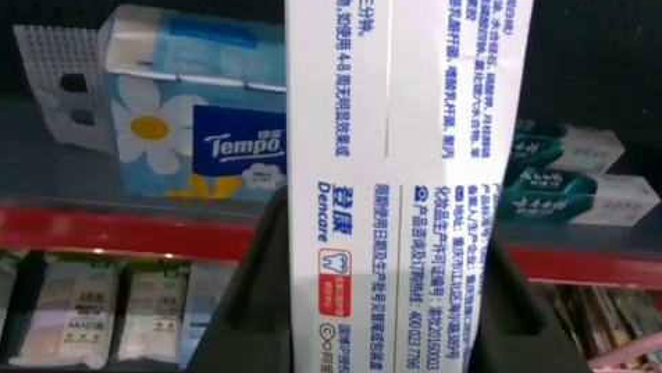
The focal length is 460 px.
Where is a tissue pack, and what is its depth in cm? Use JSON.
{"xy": [194, 66], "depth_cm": 35.2}
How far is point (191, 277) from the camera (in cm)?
81.2
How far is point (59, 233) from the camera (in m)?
0.417
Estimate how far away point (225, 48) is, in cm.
37.8
